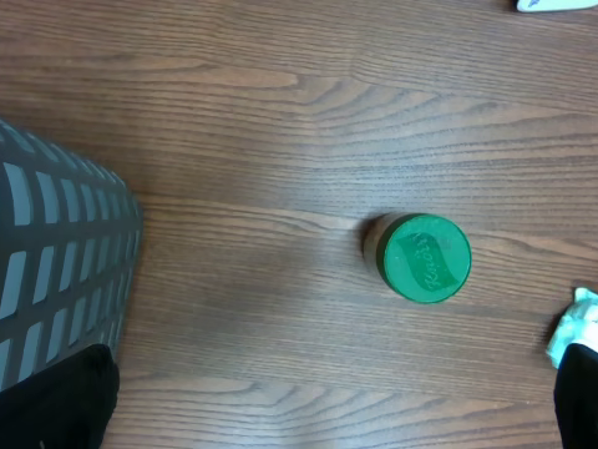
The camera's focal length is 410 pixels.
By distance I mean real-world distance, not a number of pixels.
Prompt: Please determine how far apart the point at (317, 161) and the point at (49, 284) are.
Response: 239 mm

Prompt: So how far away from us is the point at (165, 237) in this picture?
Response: 370 mm

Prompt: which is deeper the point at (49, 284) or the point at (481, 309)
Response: the point at (481, 309)

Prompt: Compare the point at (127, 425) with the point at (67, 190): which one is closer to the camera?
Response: the point at (67, 190)

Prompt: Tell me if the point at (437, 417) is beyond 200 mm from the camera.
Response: yes

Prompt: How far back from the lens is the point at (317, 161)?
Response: 369 mm

